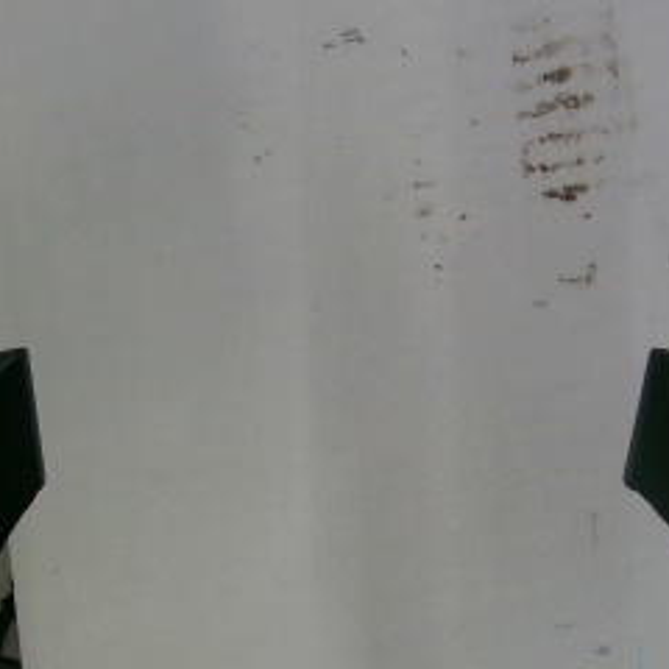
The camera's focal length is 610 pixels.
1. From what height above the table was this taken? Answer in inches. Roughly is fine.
10
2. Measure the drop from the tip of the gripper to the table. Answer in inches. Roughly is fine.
5
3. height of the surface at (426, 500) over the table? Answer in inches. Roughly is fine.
0
